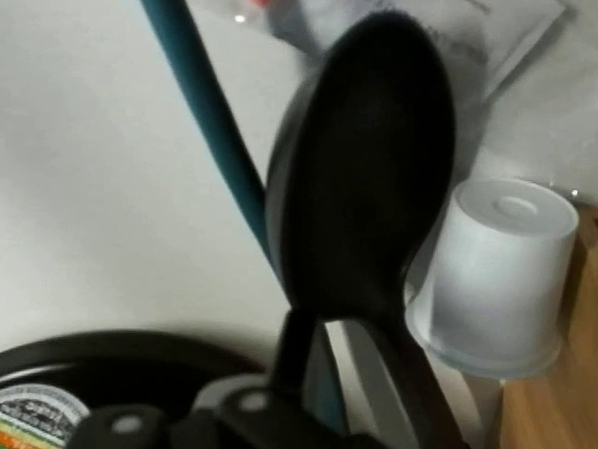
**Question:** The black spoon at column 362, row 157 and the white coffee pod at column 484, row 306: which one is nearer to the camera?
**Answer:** Comparing the black spoon at column 362, row 157 with the white coffee pod at column 484, row 306, the nearer to the camera is the black spoon.

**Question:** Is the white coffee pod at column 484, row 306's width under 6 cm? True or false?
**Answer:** True

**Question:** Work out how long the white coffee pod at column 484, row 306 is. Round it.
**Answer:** The overall length of the white coffee pod at column 484, row 306 works out to 6 cm.

